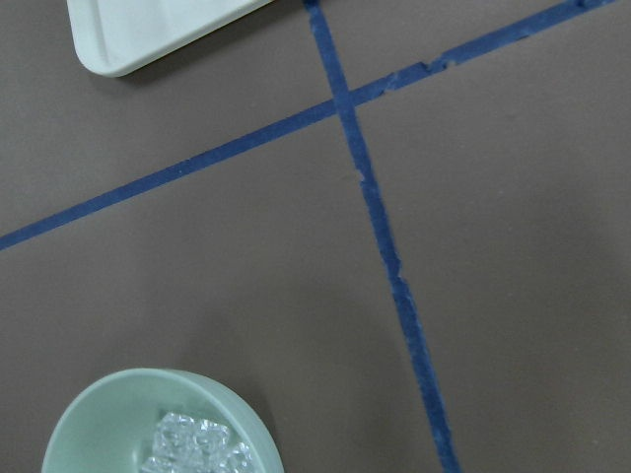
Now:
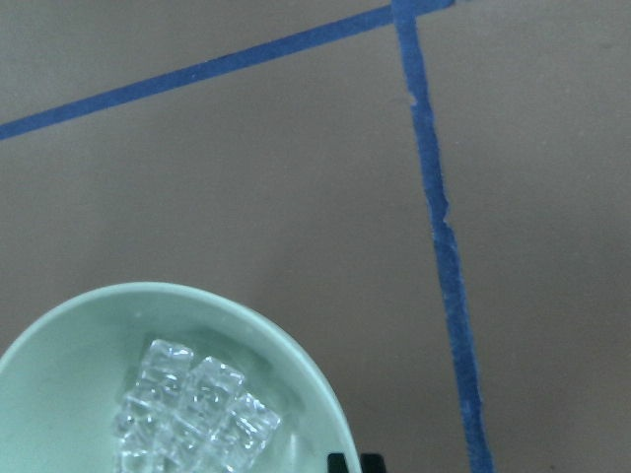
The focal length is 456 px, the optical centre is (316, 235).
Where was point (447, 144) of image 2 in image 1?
[393, 211]
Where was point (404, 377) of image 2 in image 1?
[381, 413]
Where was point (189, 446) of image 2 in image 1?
out of view
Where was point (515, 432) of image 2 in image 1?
[477, 451]
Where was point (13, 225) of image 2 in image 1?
[44, 311]
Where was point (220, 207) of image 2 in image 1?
[214, 281]
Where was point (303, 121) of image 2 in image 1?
[274, 202]
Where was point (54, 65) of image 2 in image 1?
[65, 172]
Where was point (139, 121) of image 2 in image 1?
[140, 214]
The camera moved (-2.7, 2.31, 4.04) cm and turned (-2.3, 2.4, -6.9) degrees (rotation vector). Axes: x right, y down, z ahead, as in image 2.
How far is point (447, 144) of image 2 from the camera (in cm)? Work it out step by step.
Same point in image 1: (393, 211)
Lens distortion: small
Corrected for the turn = (393, 211) rotated by (2.3, -2.4, 6.9) degrees = (377, 201)
Disparity in x = 377 - 447 = -70 px
Pixels from centre = 377 - 316 = 61 px
Depth = (focal length * move right - pixels from centre * move ahead) / disparity = (456 * (-2.7) - 61 * 4.04) / (-70) = (-1231.2 - 246.44) / (-70) = -1477.64 / (-70) = 21.1 cm
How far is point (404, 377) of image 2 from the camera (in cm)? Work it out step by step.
Same point in image 1: (381, 413)
Lens distortion: small
Corrected for the turn = (381, 413) rotated by (2.3, -2.4, 6.9) degrees = (341, 397)
Disparity in x = 341 - 404 = -63 px
Pixels from centre = 341 - 316 = 25 px
Depth = (focal length * move right - pixels from centre * move ahead) / disparity = (456 * (-2.7) - 25 * 4.04) / (-63) = (-1231.2 - 101) / (-63) = -1332.2 / (-63) = 21.1 cm
